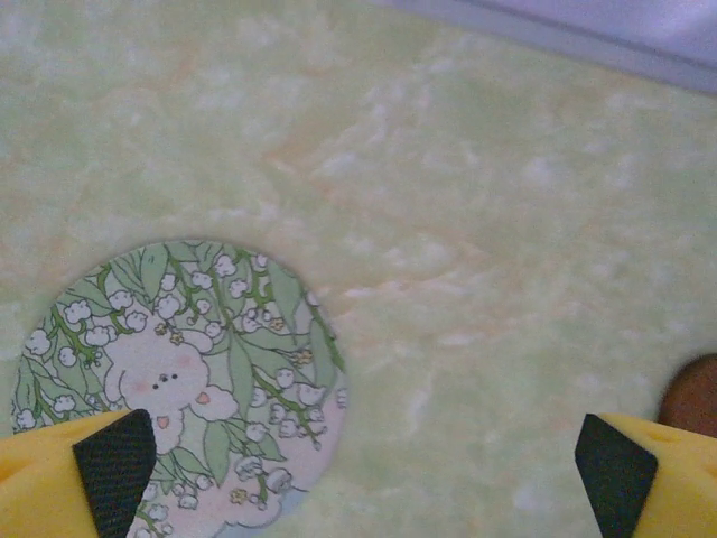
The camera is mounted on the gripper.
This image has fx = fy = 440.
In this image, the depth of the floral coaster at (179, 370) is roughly 25.0 cm.
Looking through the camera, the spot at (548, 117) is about 30.4 cm away.
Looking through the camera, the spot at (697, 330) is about 32.2 cm away.
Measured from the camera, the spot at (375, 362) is 27.5 cm away.
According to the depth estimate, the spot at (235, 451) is 25.5 cm from the camera.
